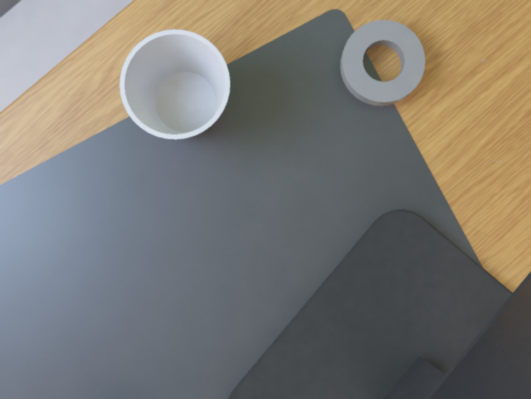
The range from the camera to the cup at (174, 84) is 0.71 m.
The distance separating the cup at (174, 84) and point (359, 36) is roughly 0.15 m.
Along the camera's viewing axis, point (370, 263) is 0.70 m out.
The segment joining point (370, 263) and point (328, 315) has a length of 0.05 m.
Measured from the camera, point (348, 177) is 0.71 m away.
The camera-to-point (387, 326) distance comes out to 0.69 m.
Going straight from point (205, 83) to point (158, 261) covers 0.14 m.
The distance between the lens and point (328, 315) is 0.70 m.
